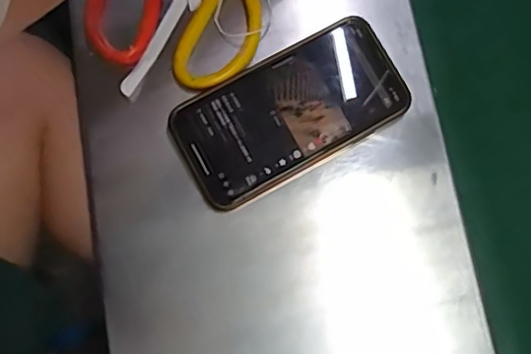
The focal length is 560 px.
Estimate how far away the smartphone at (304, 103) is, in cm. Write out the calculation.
Edge pixels: (185, 166), (390, 57)
True size across the view: about 15.5 cm
Size in pixels = sqrt((390 - 185)^2 + (166 - 57)^2) = 232 px
Depth = focal length * true size / size in pixels = 560 * 15.5 / 232 = 37.4 cm
